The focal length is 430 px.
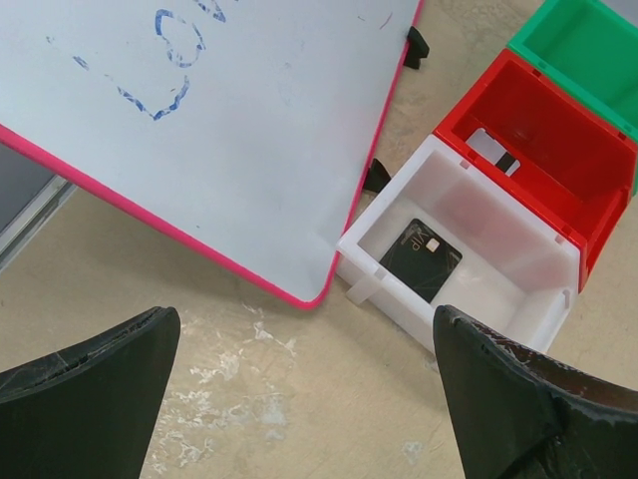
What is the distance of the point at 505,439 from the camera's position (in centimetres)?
8.9

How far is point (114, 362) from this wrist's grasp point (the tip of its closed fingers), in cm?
6.3

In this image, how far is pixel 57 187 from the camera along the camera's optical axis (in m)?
0.366

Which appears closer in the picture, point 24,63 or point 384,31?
point 24,63

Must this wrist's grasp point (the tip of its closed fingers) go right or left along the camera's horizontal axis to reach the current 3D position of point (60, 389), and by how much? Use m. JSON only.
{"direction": "left", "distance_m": 0.044}

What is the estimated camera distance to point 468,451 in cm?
11.2

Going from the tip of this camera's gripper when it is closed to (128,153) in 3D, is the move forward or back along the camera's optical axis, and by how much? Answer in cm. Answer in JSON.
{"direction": "forward", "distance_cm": 6.0}

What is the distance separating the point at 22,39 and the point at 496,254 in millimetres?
346

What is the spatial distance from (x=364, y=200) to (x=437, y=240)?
2.91 inches

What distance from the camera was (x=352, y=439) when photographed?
32.0 centimetres

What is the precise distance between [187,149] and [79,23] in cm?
7.3

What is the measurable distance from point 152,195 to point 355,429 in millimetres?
226

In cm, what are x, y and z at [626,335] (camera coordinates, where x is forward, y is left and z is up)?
(38.0, -28.0, -8.8)

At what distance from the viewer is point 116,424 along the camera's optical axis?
0.339 feet

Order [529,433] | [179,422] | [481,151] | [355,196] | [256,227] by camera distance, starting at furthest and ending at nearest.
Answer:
[481,151]
[355,196]
[179,422]
[256,227]
[529,433]

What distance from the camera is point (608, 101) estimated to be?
45.0 cm

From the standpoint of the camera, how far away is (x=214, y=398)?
12.42 inches

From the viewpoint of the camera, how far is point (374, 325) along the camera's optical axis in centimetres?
35.0

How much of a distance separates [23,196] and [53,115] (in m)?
0.224

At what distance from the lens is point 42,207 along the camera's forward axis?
35.9cm

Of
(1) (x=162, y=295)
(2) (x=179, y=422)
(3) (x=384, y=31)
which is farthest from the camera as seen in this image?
(3) (x=384, y=31)

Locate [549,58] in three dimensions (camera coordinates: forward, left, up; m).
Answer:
(0.460, -0.252, 0.197)

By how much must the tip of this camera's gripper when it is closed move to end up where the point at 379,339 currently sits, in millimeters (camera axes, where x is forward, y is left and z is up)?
(199, -54, -55)

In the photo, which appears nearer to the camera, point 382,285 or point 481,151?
point 382,285

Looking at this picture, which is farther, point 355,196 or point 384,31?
point 384,31

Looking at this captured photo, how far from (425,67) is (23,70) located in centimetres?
37.1

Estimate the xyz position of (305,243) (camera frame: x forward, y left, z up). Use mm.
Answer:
(311, 10, -3)
